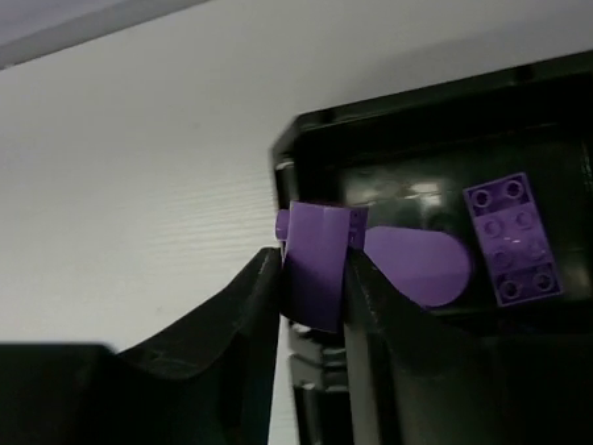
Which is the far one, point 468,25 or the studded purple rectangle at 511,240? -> Point 468,25.
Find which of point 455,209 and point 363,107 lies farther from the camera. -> Point 455,209.
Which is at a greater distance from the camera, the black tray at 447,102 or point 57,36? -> Point 57,36.
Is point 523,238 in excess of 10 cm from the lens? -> Yes.
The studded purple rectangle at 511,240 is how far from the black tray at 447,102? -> 8.1 cm.
